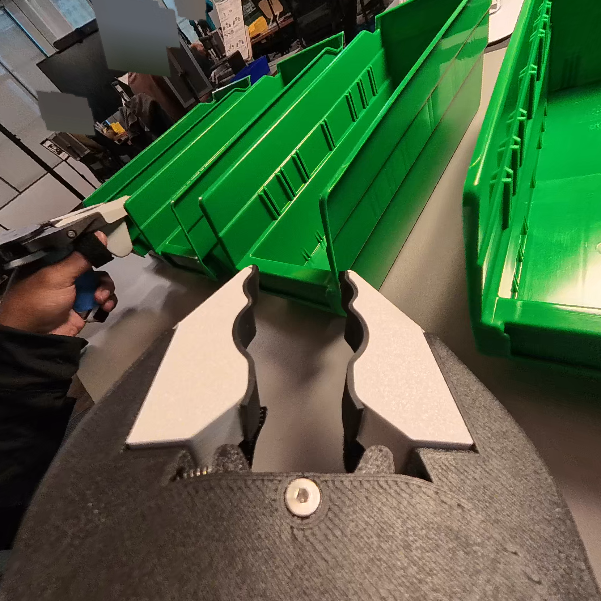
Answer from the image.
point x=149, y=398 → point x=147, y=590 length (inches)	1.5
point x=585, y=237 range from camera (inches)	6.5
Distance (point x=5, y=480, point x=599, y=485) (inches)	17.3
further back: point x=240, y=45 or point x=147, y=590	point x=240, y=45
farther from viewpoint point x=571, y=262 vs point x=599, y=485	point x=571, y=262
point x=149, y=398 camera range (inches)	2.8
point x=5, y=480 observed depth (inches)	11.1
